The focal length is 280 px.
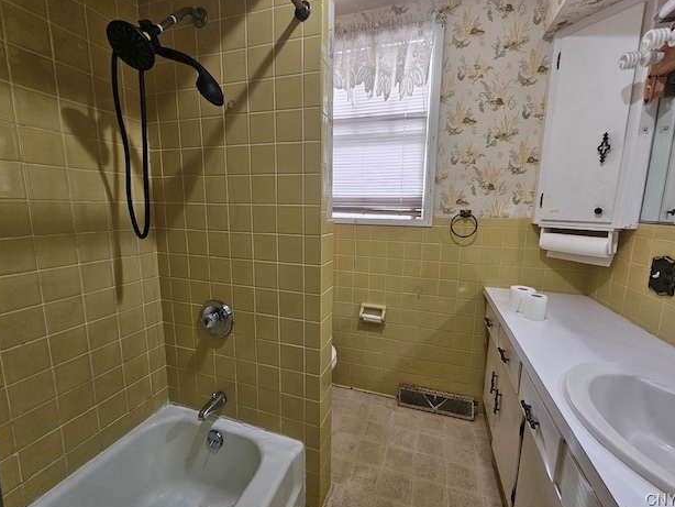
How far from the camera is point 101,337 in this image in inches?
41.5

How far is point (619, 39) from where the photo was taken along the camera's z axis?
3.87ft

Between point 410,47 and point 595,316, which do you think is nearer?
point 595,316

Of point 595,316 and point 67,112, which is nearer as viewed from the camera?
point 67,112

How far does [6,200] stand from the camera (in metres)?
0.79

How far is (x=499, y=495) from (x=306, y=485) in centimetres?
91

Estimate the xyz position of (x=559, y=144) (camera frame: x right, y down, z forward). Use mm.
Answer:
(1127, -554, 1384)

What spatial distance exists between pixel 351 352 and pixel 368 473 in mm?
749

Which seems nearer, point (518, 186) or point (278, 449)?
point (278, 449)

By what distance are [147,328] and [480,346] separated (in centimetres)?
186

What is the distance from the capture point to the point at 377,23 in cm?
166

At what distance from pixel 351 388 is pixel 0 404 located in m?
1.77

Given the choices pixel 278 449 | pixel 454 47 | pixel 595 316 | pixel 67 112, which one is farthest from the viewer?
pixel 454 47

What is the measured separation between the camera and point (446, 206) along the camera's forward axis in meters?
1.74

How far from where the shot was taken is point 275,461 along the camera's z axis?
3.38ft

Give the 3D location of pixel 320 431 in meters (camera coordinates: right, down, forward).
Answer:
(-0.07, 0.71, 1.11)

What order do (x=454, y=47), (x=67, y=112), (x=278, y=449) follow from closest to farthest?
1. (x=67, y=112)
2. (x=278, y=449)
3. (x=454, y=47)

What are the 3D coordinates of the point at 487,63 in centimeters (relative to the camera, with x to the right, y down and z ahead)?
(86, -109, 156)

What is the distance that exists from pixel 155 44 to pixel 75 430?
1.31 meters

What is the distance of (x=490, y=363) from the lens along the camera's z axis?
1.59 meters

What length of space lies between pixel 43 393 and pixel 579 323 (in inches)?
79.5

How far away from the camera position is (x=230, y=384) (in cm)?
122

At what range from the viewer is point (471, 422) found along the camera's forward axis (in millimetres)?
1736
